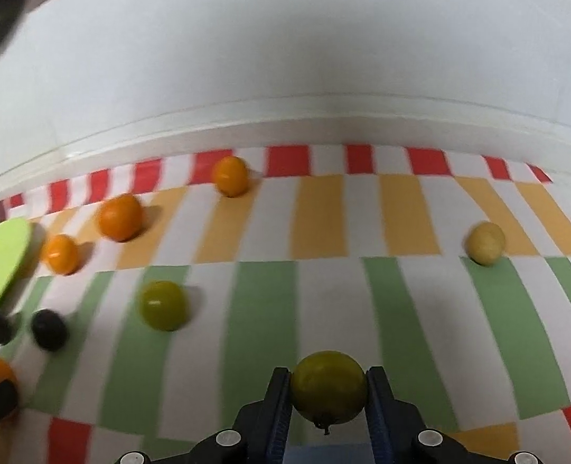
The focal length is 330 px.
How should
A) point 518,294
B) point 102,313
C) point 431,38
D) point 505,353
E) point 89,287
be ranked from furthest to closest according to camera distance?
point 431,38 > point 89,287 > point 102,313 > point 518,294 > point 505,353

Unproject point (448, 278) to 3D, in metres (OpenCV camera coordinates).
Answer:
(0.100, 0.026, 0.181)

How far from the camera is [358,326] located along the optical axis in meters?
0.161

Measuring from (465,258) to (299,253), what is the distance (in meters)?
0.111

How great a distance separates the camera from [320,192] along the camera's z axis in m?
0.267

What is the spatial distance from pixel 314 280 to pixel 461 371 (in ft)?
0.322

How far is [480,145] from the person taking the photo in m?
0.294

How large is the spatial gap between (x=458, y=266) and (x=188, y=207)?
0.702ft

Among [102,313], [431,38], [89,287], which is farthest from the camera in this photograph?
[431,38]

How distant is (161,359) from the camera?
0.515 ft

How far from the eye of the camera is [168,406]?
135 millimetres

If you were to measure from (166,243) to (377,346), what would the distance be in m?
0.169

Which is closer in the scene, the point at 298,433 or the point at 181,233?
the point at 298,433

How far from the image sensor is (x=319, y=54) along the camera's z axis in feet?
0.897

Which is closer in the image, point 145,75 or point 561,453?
point 561,453

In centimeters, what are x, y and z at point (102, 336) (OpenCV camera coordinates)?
(-11.7, 5.9, 17.3)

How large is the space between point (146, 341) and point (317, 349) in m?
0.098

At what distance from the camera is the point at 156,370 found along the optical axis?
0.152 metres

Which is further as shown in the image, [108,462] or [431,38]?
[431,38]

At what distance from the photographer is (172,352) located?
0.160m

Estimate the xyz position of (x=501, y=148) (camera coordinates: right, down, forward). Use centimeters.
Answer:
(22.7, -10.2, 29.2)

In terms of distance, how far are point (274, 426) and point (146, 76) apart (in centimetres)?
33.2

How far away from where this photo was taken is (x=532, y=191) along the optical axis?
25.4cm
